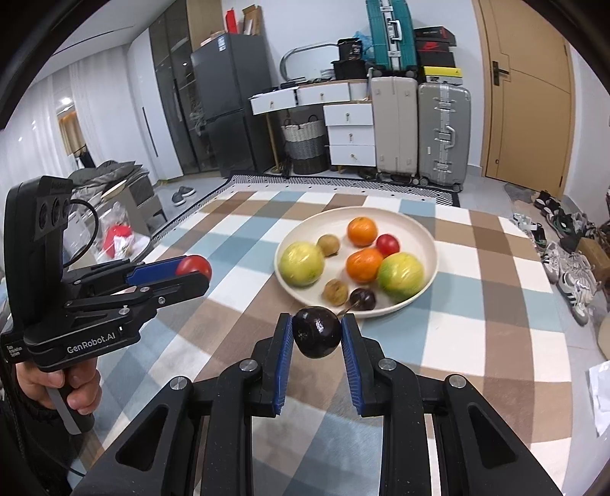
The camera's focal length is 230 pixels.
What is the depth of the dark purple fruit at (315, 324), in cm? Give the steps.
True span ≈ 2.7 cm
Edge pixels: (313, 306), (321, 358)
Span in pixels = √((321 − 313)² + (358 − 306)²) = 53 px
Distance from the camera = focal length × true span ÷ span in pixels = 230 × 2.7 ÷ 53 = 11.7 cm
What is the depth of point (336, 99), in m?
1.311
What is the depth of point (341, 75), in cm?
122.1
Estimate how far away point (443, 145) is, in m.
1.182
